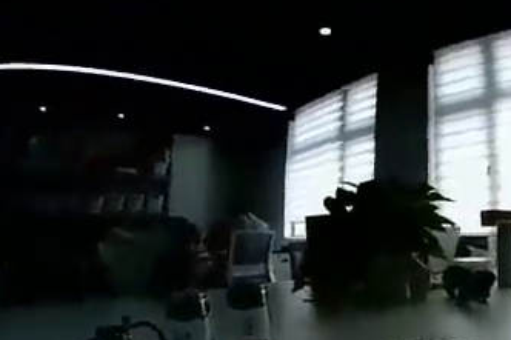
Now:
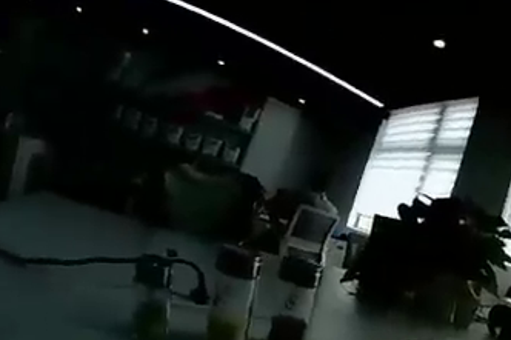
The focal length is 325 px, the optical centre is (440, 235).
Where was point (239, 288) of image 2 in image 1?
[197, 331]
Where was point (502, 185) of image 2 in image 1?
[420, 151]
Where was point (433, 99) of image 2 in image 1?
[332, 87]
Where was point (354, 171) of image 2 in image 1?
[276, 181]
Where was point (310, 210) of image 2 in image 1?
[243, 233]
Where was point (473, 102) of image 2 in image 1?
[372, 79]
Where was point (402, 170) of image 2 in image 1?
[320, 165]
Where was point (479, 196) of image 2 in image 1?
[401, 168]
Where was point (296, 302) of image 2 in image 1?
[253, 325]
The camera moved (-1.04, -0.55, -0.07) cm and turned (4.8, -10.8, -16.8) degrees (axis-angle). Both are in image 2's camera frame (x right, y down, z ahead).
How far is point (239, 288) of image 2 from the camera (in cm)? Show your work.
Same point in image 1: (197, 331)
Lens distortion: too large to triangulate
Depth by eye ≈ 28.8 cm
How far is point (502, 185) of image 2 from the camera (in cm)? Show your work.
Same point in image 1: (420, 151)
Lens distortion: small
Without the rotation = (420, 151) rotated by (-4.8, 10.8, 16.8) degrees = (502, 185)
Disparity in x = 502 - 502 = 0 px, too small to triangulate
Depth by eye ≈ 280.1 cm
